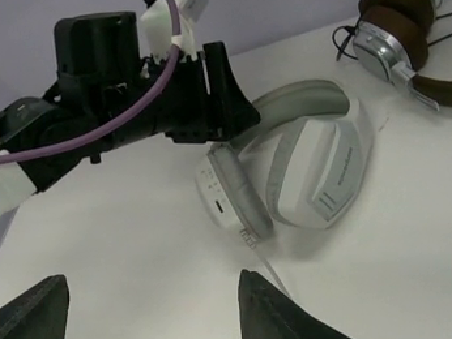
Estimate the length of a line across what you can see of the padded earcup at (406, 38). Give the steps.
Actual size ~ 7.5 cm
Opposite edges: (372, 7), (427, 57)
Size in the image = sqrt((427 - 372)**2 + (57 - 7)**2) = 74 px
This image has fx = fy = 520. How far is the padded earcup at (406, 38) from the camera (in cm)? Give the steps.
Depth = focal length * actual size / size in the image = 520 * 7.5 / 74 = 52.7 cm
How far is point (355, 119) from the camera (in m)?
0.492
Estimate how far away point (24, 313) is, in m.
0.109
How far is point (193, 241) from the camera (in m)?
0.615
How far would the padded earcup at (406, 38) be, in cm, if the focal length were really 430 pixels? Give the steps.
Depth = focal length * actual size / size in the image = 430 * 7.5 / 74 = 43.6 cm
